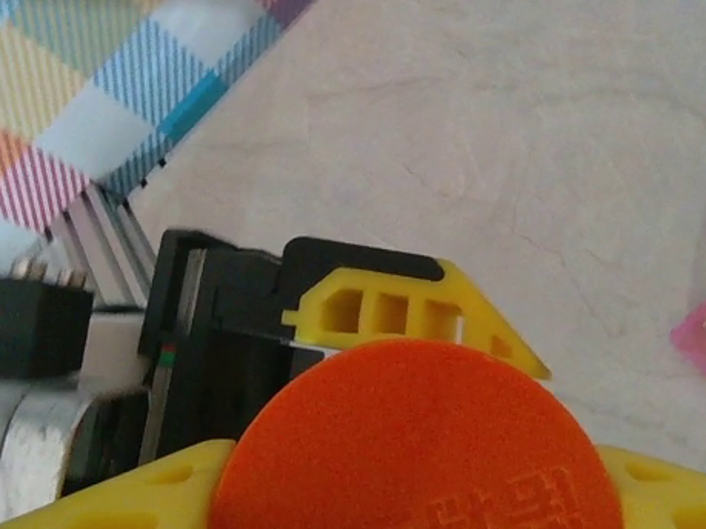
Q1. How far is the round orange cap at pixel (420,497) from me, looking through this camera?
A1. The round orange cap at pixel (420,497) is at a depth of 2.8 inches.

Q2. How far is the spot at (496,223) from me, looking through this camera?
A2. The spot at (496,223) is at a depth of 15.6 inches.

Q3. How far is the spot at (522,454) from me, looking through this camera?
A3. The spot at (522,454) is at a depth of 2.8 inches.

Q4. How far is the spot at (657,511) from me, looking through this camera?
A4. The spot at (657,511) is at a depth of 2.7 inches.

